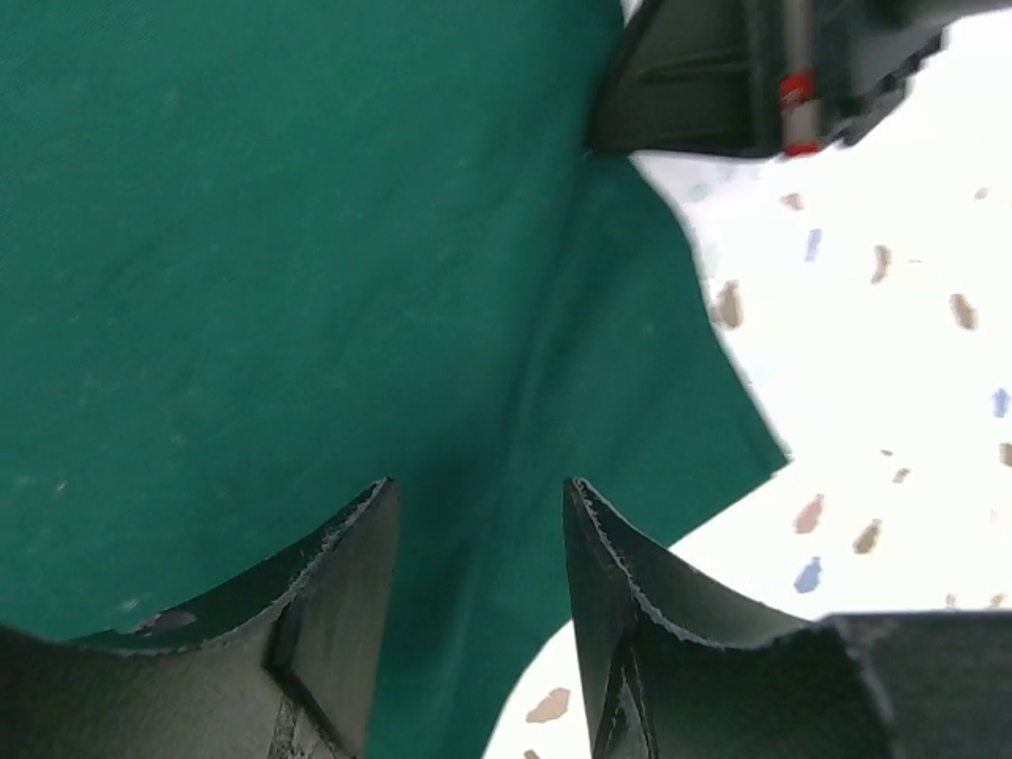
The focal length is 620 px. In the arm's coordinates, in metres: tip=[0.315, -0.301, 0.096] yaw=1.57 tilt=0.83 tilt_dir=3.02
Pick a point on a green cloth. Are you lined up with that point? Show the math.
Green cloth: pixel (321, 253)
Where the gripper would land, going straight down: (472, 467)
Error right in the image ≈ -0.041 m
Error up in the image ≈ 0.058 m
Image right, in the arm's axes = (cos(yaw), sin(yaw)) = (cos(1.57), sin(1.57)) = (0.001, 1.000)
Image up, in the arm's axes = (-sin(yaw), cos(yaw)) = (-1.000, 0.001)
Move = error right × image right + error up × image up = -0.041 × (0.001, 1.000) + 0.058 × (-1.000, 0.001) = (-0.058, -0.041) m
Goal = tip + move = (0.315, -0.301) + (-0.058, -0.041) = (0.257, -0.342) m
Length of the move = √((-0.058)² + (-0.041)²) = 0.071 m
Lined up (within 0.02 m)? 0.071 ≥ 0.02, so no
